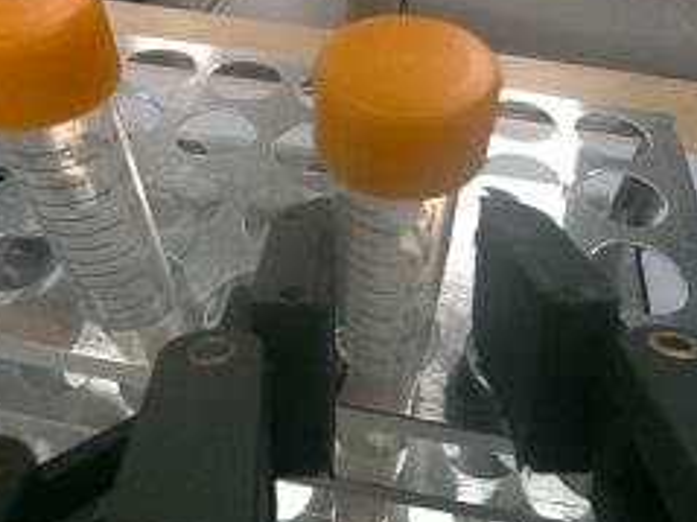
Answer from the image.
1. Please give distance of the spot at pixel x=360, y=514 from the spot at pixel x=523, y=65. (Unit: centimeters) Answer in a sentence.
A string stretched from the spot at pixel x=360, y=514 to the spot at pixel x=523, y=65 would measure 28.7 cm.
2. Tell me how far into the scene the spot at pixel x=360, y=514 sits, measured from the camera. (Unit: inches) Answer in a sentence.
From where the picture was taken, the spot at pixel x=360, y=514 is about 5.7 in away.
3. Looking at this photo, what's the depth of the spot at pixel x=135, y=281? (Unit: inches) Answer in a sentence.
From where the picture was taken, the spot at pixel x=135, y=281 is about 4.1 in away.
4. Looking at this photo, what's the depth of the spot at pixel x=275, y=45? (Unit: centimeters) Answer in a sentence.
In this image, the depth of the spot at pixel x=275, y=45 is roughly 35.8 cm.
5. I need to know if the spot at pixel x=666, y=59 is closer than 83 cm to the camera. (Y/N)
N
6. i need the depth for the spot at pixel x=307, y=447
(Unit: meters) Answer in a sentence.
Along the camera's viewing axis, the spot at pixel x=307, y=447 is 0.078 m out.
